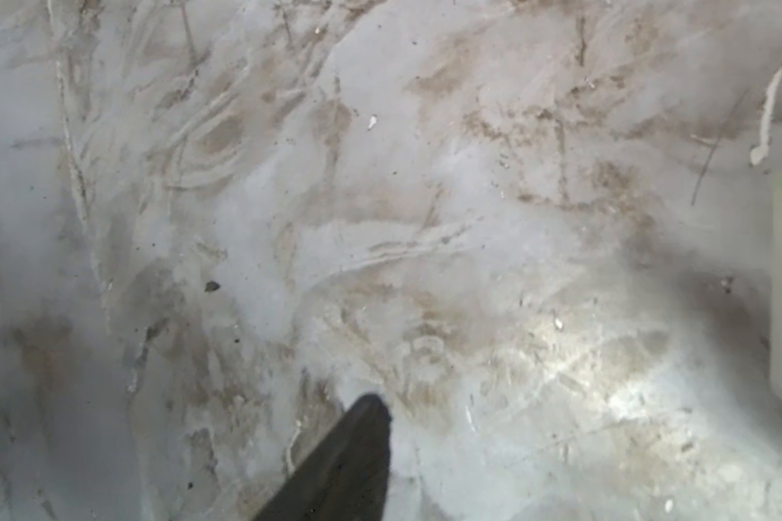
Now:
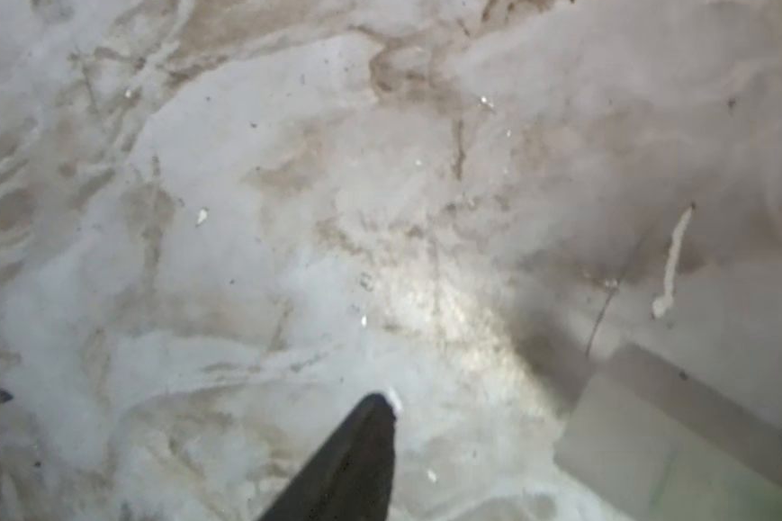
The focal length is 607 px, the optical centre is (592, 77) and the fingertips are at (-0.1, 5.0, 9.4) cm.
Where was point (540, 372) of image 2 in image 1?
[652, 223]
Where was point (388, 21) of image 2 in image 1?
out of view
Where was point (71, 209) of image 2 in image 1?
[270, 128]
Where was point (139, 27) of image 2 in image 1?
out of view
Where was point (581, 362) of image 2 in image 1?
[688, 211]
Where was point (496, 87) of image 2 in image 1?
out of view
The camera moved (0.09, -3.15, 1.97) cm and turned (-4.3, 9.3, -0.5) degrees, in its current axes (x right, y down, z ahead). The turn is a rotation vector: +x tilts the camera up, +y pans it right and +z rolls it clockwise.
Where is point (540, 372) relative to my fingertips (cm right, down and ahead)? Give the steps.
Match in image 1: (652, 223)
Lens distortion: small
Without the rotation = (652, 223) rotated by (4.3, -9.3, 0.5) degrees = (552, 175)
Shift in y = 175 - 372 = -197 px
Pixels from centre = 175 - 77 = 98 px
Depth = (focal length * move down - pixels from centre * move ahead) / shift = (607 * (-3.15) - 98 * 1.97) / (-197) = (-1912.05 - 193.06) / (-197) = -2105.11 / (-197) = 10.7 cm
Right of the camera: about -0.9 cm
Down from the camera: about 4.9 cm
Offset = (right, down, depth) - fingertips = (-0.9, 4.9, 10.7) - (-0.1, 5.0, 9.4) = (-0.8, -0.1, 1.3) cm
Between the fingers? maybe
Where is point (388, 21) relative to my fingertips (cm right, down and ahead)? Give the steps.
Match in image 1: out of view, so can't triangulate
Depth by eye: about 12.4 cm
Right of the camera = (x - centre x) * depth / focal length = (388 - 592) * 12.4 / 607 = -4.2 cm
Down from the camera = (y - centre y) * depth / focal length = (21 - 77) * 12.4 / 607 = -1.1 cm
Offset = (right, down, depth) - fingertips = (-4.2, -1.1, 12.4) - (-0.1, 5.0, 9.4) = (-4.1, -6.1, 3.0) cm
Between the fingers? no
